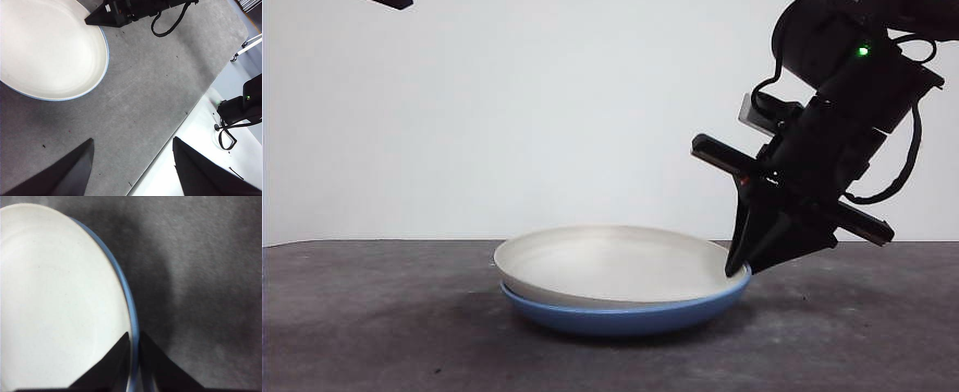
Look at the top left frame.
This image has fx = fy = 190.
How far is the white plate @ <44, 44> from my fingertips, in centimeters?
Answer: 26.3 centimeters.
